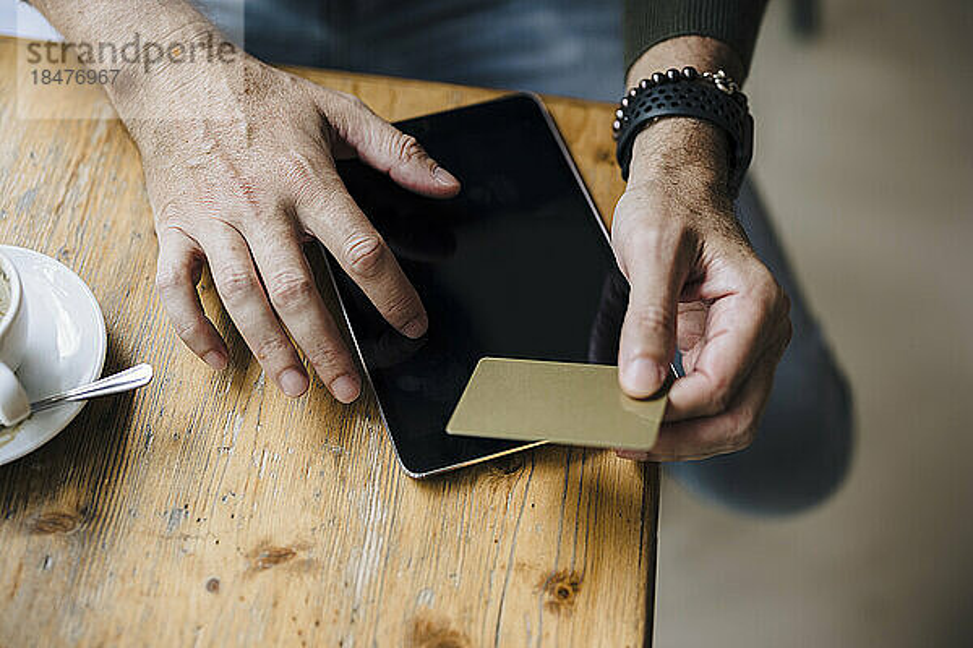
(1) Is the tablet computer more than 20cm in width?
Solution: nope
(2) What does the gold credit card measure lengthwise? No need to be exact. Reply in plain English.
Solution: Somewhere around 8cm.
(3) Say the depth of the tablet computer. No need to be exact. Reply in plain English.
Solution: Estimated at 62cm.
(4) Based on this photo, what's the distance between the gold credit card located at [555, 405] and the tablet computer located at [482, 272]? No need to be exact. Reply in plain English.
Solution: They're about 12cm apart.
